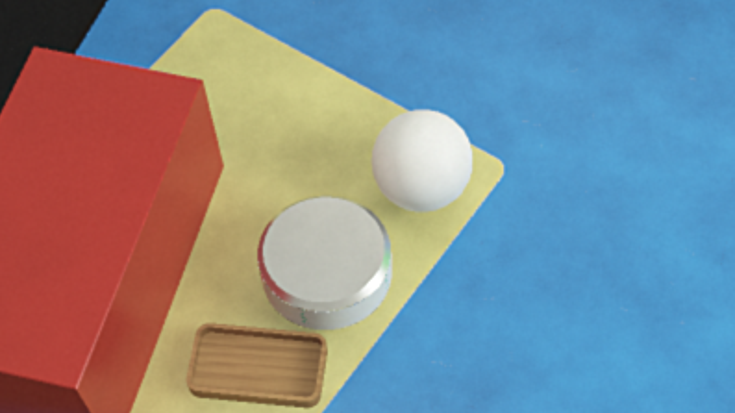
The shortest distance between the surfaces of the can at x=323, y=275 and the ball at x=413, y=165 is 1.6 centimeters.
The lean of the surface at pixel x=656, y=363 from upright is 90 degrees.
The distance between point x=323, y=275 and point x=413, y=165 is 9.0 centimeters.
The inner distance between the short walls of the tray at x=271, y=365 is 7.8 centimeters.
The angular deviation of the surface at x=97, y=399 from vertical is 0 degrees.
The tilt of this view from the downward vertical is 33 degrees.
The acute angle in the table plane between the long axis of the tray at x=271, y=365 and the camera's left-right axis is 7 degrees.
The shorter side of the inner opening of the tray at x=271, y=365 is 4.1 centimeters.
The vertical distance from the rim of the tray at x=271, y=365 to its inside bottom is 0.8 centimeters.
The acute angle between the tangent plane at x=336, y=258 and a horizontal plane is 0 degrees.
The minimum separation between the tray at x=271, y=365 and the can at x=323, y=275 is 0.5 centimeters.
